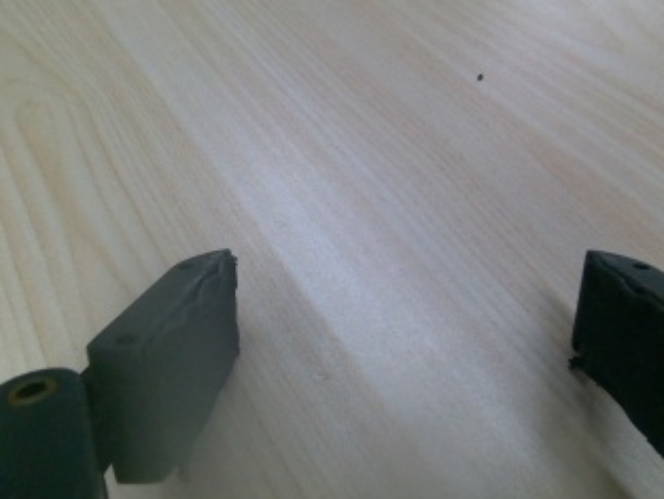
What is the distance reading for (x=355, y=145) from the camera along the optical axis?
0.434 feet

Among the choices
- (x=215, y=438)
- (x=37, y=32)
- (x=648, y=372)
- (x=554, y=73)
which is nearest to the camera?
(x=648, y=372)

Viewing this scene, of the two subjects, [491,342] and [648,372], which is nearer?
[648,372]

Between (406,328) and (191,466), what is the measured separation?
0.053 m

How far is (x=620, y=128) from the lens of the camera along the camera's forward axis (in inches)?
5.10

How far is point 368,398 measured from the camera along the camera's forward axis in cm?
9.8

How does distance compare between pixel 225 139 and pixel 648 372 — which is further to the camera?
pixel 225 139

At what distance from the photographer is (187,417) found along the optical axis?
0.241 feet

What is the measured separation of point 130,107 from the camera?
0.145 m

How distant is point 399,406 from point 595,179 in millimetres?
82

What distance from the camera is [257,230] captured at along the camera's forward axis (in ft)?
0.394

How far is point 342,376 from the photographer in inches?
3.95

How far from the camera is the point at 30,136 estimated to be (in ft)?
0.463

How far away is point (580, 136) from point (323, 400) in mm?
103

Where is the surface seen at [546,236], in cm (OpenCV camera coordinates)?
(5.5, -0.3, 11.4)

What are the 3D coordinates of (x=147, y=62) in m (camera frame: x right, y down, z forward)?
(-0.060, -0.061, 0.155)

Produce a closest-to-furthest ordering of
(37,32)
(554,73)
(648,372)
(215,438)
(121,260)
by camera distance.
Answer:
1. (648,372)
2. (215,438)
3. (121,260)
4. (554,73)
5. (37,32)

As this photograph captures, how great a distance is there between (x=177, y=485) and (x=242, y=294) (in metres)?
0.042

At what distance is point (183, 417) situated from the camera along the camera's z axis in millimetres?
72

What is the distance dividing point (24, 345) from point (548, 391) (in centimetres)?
11.7

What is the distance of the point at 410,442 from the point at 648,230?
82mm

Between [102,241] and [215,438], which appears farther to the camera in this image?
[102,241]

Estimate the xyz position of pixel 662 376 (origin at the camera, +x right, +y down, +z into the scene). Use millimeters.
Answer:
(44, 17, 58)
